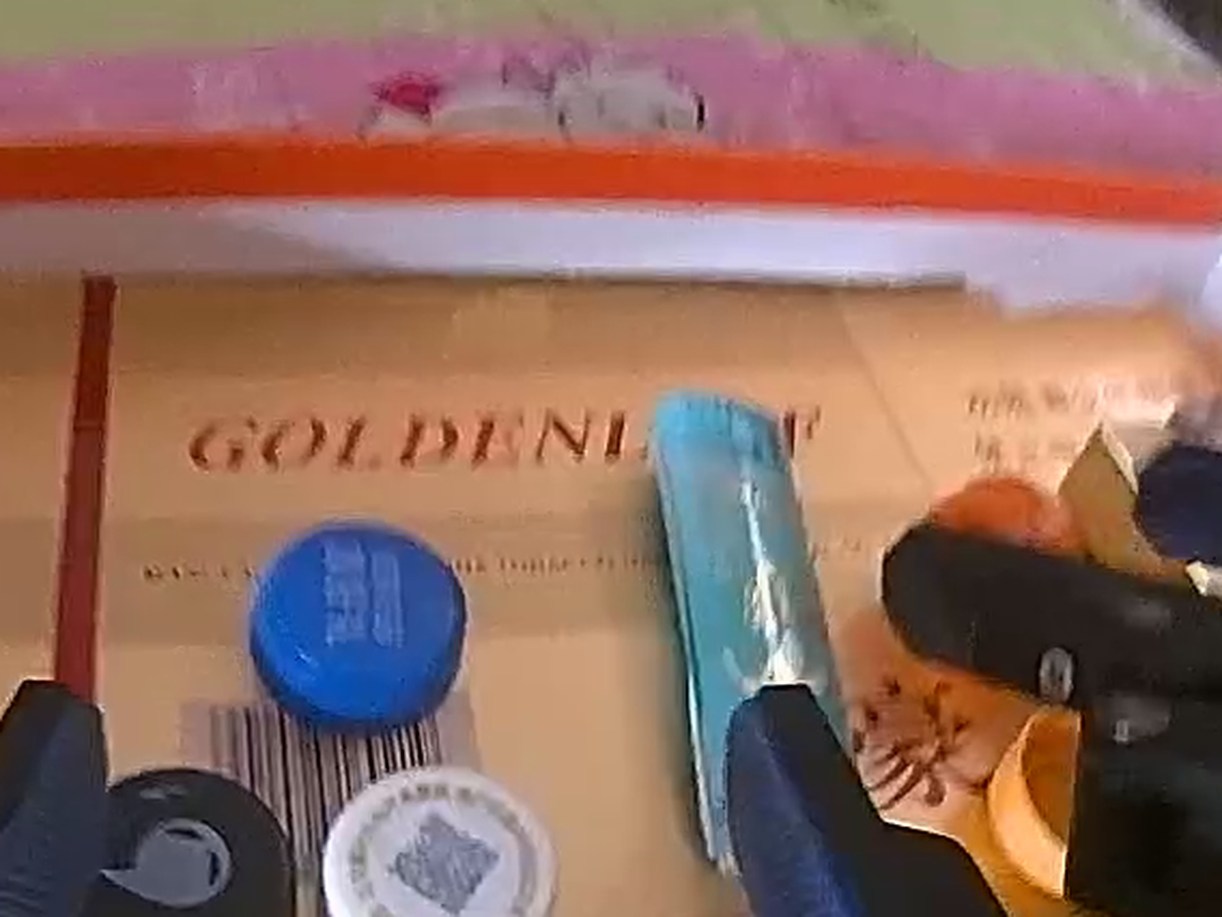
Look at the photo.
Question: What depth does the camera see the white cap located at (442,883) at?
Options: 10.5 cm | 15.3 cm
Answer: 15.3 cm

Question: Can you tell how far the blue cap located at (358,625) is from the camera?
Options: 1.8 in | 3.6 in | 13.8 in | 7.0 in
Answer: 7.0 in

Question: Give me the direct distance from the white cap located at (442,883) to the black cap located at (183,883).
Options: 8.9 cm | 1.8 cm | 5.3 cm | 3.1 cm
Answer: 3.1 cm

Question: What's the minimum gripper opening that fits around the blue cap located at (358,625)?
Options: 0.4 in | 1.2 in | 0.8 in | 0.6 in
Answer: 1.2 in

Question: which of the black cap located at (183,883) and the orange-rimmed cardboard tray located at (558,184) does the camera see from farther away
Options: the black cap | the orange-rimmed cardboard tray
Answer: the orange-rimmed cardboard tray

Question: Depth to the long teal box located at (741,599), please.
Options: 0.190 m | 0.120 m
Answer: 0.190 m

